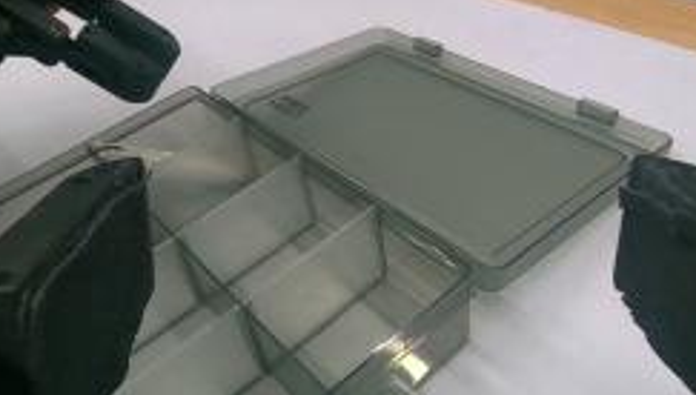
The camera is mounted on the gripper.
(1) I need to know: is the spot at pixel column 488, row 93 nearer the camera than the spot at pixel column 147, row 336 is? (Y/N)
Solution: N.
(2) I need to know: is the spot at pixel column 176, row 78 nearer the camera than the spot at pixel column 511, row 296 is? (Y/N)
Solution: N.
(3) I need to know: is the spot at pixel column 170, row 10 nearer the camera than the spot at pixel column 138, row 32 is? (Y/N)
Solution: N.
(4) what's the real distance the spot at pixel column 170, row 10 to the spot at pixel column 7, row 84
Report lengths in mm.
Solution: 140 mm.
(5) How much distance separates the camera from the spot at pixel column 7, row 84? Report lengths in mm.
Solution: 452 mm.
